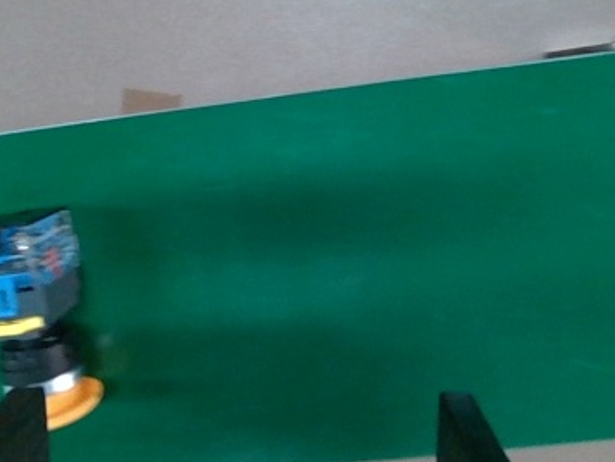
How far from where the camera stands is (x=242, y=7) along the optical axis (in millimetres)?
304

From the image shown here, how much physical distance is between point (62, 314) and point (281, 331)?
87 mm

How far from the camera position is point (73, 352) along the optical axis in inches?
9.99

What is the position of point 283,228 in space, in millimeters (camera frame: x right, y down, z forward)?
(-9, -1, 254)

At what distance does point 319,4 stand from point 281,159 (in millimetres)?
96

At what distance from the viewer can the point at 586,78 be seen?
0.780ft

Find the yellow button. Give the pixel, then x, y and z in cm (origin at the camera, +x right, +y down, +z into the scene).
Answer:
[21, 311], at (-9.7, 2.7, 22.7)

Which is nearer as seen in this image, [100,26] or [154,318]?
[154,318]

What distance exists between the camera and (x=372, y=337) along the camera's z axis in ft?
0.859

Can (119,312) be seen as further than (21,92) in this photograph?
No

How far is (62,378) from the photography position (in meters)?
0.245

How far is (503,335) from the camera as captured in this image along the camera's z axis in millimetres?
259

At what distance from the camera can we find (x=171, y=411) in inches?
10.71

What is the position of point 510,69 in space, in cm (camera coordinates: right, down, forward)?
(7.3, -5.8, 23.8)

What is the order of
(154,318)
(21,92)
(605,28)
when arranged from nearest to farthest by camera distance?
(154,318) < (605,28) < (21,92)

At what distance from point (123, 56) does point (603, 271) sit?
23.0cm

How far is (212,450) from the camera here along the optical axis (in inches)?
10.79

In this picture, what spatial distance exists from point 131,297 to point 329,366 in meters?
0.082
